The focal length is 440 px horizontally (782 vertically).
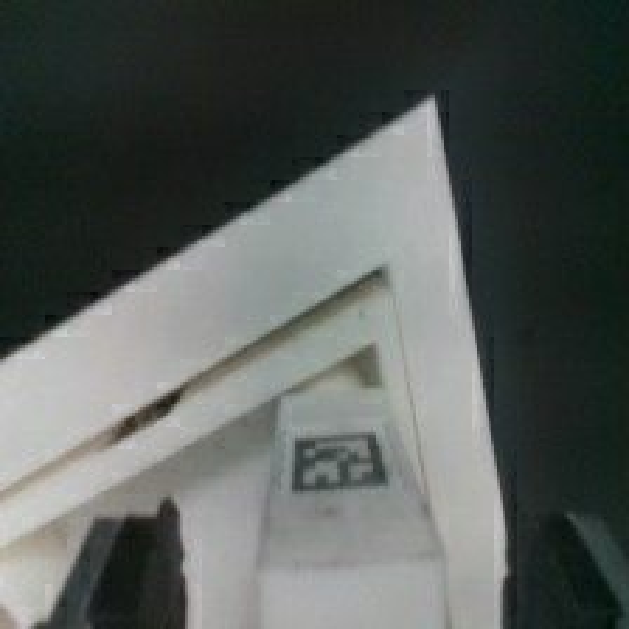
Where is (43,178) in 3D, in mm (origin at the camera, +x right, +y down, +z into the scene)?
(-90, -24, 146)

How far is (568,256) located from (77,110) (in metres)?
0.162

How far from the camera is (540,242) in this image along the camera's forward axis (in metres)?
0.146

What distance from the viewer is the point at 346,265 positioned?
0.393ft

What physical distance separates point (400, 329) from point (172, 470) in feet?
0.276

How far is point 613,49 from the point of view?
14.0 cm

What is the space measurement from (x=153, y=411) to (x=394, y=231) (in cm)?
7.4

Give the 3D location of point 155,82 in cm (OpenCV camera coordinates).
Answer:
(-5.2, -4.1, 14.3)

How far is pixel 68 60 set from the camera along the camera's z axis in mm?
142

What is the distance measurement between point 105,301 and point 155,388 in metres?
0.019

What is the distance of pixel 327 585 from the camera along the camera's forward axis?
7.8cm

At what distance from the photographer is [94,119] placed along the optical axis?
144 millimetres

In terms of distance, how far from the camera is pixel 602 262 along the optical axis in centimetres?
14.6

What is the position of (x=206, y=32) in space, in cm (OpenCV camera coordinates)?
(-3.6, -5.0, 14.1)

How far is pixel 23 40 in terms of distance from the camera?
0.466ft

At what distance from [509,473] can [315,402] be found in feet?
0.237

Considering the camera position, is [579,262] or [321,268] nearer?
[321,268]

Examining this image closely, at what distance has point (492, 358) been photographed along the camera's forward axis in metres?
0.150

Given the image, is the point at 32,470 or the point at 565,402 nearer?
the point at 32,470

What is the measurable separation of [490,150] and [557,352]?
0.045 meters
